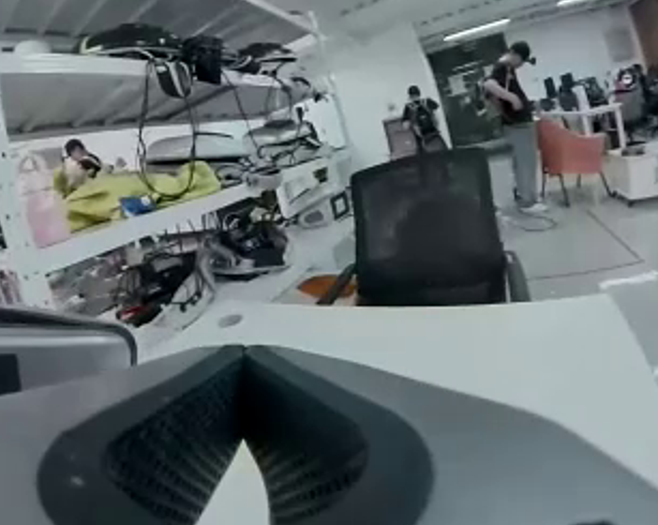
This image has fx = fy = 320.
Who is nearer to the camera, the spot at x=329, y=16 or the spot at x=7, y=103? spot at x=7, y=103
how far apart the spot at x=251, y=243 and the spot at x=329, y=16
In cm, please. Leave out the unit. 416.7
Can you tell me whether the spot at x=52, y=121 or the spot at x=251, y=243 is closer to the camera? spot at x=52, y=121
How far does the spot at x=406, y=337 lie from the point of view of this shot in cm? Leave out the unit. 56.1
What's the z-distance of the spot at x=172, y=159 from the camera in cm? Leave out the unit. 104.8
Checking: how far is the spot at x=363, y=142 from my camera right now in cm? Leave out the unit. 576.1
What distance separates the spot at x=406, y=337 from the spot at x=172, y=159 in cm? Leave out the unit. 98.0
